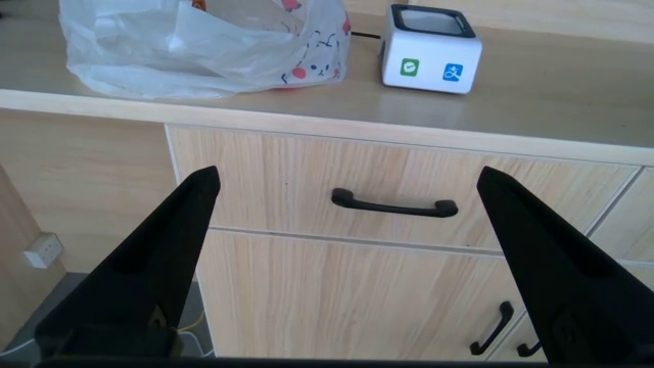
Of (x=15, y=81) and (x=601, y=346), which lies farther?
(x=15, y=81)

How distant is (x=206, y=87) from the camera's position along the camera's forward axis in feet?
0.931

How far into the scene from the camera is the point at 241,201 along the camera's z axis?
36.3cm

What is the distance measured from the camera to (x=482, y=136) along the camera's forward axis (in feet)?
0.989

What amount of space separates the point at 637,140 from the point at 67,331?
1.427ft

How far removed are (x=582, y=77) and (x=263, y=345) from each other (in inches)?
23.31

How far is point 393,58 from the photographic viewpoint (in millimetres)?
334

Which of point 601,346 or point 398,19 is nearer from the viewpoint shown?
point 601,346

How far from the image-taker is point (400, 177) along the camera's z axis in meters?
0.334

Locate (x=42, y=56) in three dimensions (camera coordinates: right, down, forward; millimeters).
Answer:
(-302, -151, 355)

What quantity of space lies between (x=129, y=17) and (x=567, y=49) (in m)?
0.548

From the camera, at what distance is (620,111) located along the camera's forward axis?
0.342 meters

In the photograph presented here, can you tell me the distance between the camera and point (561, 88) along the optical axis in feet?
1.207

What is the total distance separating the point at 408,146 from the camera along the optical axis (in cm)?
31.1

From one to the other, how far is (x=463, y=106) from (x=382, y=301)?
28.8 cm

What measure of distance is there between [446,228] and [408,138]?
0.435 feet

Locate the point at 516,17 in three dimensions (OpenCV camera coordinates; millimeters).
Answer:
(323, -300, 548)

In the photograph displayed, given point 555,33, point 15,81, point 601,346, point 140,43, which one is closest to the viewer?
point 601,346

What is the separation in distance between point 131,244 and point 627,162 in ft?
1.371

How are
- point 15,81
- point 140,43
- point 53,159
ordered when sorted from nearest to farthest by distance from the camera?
point 140,43, point 15,81, point 53,159

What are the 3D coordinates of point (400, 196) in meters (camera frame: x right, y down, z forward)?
(0.080, 0.001, 0.350)

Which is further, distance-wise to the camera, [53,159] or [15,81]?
[53,159]

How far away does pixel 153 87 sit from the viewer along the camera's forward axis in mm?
278
